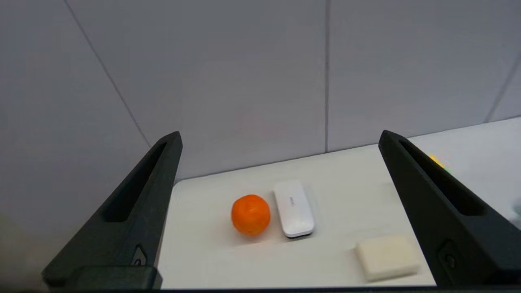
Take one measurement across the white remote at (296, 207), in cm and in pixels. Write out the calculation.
True size ≈ 6.2 cm
Opposite edges: (278, 212), (309, 204)
Size in the image = √((309 - 278)² + (212 - 204)²) = 32 px
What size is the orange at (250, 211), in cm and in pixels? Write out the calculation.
True size ≈ 7.6 cm
Opposite edges: (250, 194), (250, 235)
Size in the image = 235 - 194 = 41 px
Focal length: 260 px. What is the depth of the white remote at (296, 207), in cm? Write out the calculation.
Distance from the camera = focal length · true size / size in the image = 260 · 6.2 / 32 = 50.4 cm
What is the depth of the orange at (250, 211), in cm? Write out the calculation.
Distance from the camera = focal length · true size / size in the image = 260 · 7.6 / 41 = 48.2 cm
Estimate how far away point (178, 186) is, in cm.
65.8
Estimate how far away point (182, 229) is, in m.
0.560
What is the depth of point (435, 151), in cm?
61.2
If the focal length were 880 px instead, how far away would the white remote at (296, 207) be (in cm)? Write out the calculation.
Distance from the camera = focal length · true size / size in the image = 880 · 6.2 / 32 = 170.5 cm
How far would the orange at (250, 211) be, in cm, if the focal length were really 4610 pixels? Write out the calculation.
Distance from the camera = focal length · true size / size in the image = 4610 · 7.6 / 41 = 854.5 cm
